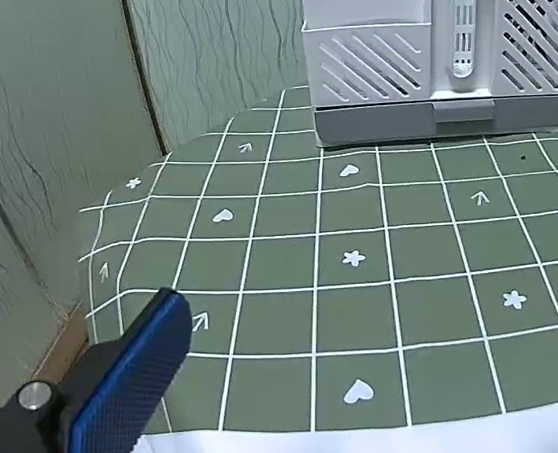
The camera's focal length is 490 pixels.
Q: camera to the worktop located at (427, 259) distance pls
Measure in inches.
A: That's 11.9 in.
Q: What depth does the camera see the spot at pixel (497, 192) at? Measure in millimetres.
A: Close to 339 mm.
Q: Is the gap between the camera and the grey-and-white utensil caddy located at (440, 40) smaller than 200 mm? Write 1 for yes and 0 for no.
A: 0
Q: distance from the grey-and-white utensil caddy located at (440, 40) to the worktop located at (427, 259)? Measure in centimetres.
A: Around 18.4 cm.
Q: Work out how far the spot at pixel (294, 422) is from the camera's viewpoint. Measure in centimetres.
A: About 23.7 cm from the camera.
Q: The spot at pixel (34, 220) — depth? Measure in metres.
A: The camera is 0.734 m from the spot at pixel (34, 220).
